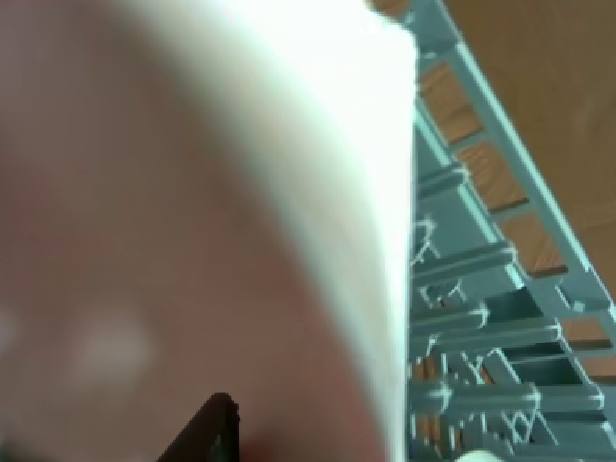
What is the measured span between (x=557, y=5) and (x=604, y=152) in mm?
135

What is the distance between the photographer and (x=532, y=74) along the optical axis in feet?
1.547

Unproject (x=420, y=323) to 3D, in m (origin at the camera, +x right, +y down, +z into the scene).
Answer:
(0.057, 0.047, 0.262)

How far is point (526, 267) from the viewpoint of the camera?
0.333 m

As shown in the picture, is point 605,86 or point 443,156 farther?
point 605,86

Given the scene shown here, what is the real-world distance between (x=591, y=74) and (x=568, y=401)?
0.291 meters

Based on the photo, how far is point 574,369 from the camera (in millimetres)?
352

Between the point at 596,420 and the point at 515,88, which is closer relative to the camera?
the point at 596,420

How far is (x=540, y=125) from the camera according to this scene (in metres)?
0.487

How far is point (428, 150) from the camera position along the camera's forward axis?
315 millimetres

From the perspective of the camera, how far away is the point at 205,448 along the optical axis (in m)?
0.070

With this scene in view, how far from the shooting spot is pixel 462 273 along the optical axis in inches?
11.40

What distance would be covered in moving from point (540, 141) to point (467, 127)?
9.08 inches

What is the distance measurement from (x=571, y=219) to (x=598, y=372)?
0.208 meters

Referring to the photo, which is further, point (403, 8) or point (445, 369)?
point (445, 369)

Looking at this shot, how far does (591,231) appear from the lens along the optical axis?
19.97 inches

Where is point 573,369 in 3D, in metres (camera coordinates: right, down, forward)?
(0.181, 0.094, 0.352)

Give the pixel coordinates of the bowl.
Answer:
[99,194]
